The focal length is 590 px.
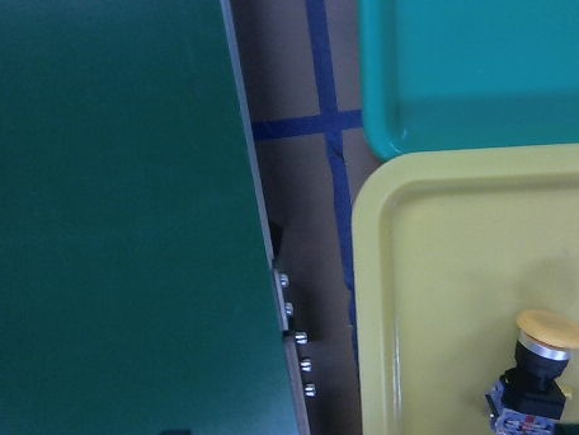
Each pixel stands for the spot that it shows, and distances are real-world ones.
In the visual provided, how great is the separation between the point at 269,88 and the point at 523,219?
0.526 ft

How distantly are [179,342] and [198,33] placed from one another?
0.141m

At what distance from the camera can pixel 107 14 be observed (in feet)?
0.831

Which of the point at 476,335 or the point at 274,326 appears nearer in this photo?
the point at 274,326

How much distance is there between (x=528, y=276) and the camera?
336 mm

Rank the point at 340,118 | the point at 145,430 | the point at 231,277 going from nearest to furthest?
the point at 231,277 < the point at 145,430 < the point at 340,118

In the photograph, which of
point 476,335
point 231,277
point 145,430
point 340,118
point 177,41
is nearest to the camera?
point 177,41

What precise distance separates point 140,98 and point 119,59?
1.8 cm

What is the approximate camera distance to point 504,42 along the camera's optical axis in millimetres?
307

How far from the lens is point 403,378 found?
356 millimetres

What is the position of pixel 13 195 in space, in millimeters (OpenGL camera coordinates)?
(-123, 10, -272)

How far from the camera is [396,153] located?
0.303m

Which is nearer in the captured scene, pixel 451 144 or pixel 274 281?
pixel 274 281

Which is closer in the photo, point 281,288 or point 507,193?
point 281,288

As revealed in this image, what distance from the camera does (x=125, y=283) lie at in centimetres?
27.9

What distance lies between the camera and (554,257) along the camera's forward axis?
33.2cm

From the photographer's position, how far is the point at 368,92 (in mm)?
296

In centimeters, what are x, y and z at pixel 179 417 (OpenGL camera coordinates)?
(-5.4, -9.9, -29.4)

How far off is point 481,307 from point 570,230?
6.7cm

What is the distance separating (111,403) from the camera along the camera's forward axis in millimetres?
294

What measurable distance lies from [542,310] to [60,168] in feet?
0.887

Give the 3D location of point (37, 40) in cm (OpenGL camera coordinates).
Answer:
(-10.6, 7.5, -25.7)

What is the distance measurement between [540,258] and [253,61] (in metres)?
0.197
